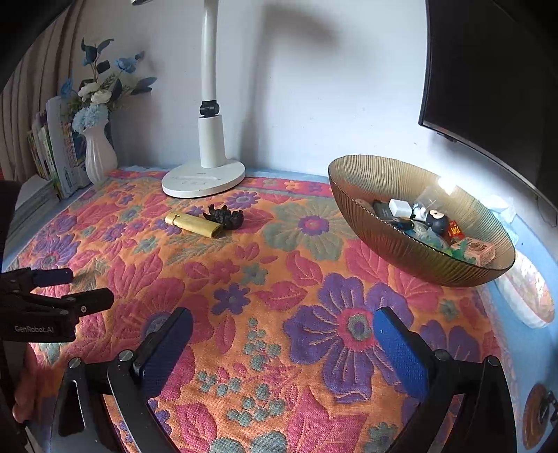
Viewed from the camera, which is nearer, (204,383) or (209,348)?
(204,383)

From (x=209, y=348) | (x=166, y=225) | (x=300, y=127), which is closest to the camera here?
(x=209, y=348)

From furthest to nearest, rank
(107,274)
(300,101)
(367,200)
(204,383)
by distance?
(300,101), (367,200), (107,274), (204,383)

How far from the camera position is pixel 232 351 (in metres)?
0.139

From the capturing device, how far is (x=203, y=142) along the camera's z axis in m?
0.341

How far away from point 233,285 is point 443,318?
20.7cm

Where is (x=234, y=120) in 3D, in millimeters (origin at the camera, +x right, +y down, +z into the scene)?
(-99, -268, 390)

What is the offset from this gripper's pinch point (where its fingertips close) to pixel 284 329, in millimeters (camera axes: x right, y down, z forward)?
(1, 26, 27)

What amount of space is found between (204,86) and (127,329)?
37.8 cm

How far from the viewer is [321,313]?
0.550 feet

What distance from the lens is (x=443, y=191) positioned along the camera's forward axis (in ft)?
0.885

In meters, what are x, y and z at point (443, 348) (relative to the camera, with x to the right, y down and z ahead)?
(0.141, 0.088, 0.132)

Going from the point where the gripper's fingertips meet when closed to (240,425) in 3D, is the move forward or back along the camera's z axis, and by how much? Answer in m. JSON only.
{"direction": "back", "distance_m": 0.033}

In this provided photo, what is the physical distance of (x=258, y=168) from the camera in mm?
449

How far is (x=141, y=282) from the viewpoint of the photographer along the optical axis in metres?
0.179

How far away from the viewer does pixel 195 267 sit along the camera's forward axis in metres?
0.201

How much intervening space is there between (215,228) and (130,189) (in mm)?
253

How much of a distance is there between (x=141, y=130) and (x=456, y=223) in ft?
2.384

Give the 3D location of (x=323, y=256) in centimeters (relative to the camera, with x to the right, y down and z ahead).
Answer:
(4.3, 1.0, 22.2)

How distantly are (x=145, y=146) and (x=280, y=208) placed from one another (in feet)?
1.500

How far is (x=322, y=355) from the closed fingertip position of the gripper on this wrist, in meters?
0.052

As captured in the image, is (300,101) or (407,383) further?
(300,101)

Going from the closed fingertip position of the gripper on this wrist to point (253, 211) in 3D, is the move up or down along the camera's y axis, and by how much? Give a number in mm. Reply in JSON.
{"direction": "up", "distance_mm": 84}

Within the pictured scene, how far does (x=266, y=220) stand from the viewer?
0.271 m

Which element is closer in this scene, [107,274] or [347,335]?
[347,335]

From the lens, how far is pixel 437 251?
0.409 feet

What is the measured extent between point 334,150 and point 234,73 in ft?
0.871
